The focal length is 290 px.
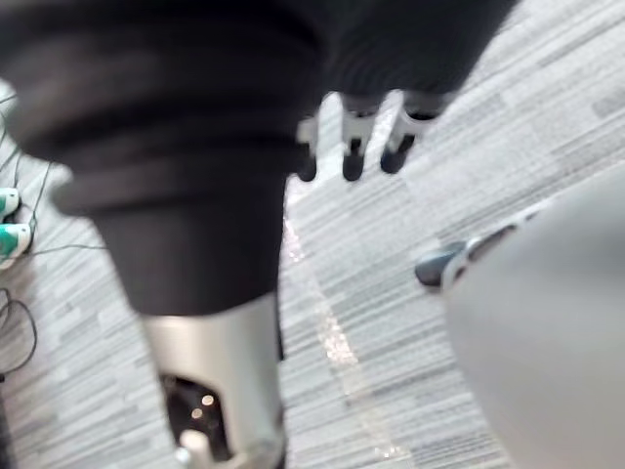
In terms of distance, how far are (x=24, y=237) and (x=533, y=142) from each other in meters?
1.534

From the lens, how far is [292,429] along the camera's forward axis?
0.597 m

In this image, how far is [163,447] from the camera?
0.729m

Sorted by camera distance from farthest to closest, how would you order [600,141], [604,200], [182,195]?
[600,141], [604,200], [182,195]

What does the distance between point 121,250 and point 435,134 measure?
24.36 inches

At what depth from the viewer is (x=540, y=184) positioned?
483 millimetres

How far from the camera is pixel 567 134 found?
479 millimetres

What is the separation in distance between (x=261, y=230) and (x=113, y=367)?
999mm

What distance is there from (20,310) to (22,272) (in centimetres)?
13.7

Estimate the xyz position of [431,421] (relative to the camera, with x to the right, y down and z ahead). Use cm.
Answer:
(21.8, 30.1, 50.4)

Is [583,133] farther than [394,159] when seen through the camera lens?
Yes

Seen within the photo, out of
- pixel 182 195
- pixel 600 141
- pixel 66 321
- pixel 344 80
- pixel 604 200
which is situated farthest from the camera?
pixel 66 321

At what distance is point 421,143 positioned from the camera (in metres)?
0.565

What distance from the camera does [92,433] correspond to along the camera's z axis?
2.728 ft

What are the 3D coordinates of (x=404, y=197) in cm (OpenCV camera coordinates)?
(19.4, -9.2, 56.5)

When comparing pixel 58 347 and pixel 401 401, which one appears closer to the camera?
pixel 401 401

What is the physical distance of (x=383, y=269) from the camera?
0.563 m

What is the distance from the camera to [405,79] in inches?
3.89

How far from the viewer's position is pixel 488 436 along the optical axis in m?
0.472

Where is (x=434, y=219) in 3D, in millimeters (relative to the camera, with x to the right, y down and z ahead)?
(238, -48, 539)

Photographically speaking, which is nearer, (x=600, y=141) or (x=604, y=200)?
(x=604, y=200)

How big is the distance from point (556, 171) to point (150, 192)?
625mm
